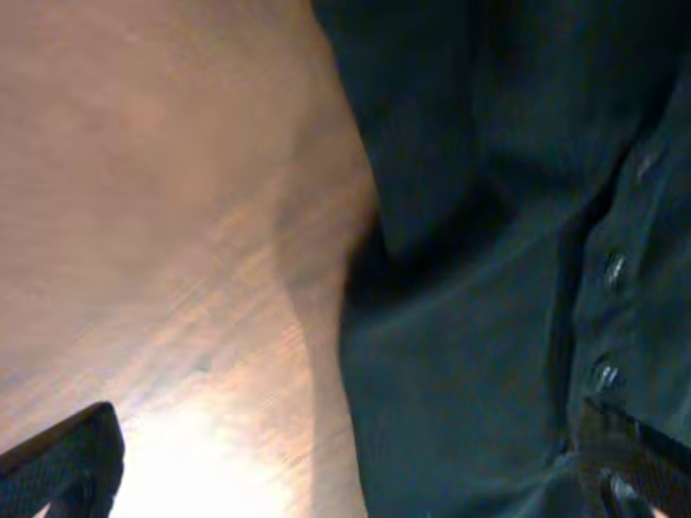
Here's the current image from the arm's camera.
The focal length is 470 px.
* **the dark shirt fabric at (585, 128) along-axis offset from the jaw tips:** 10.2 centimeters.
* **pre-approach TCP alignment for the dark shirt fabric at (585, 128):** Right by 8.5 centimeters and up by 4.1 centimeters.
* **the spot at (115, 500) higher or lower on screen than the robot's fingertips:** Lower.
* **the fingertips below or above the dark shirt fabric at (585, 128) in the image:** Below.
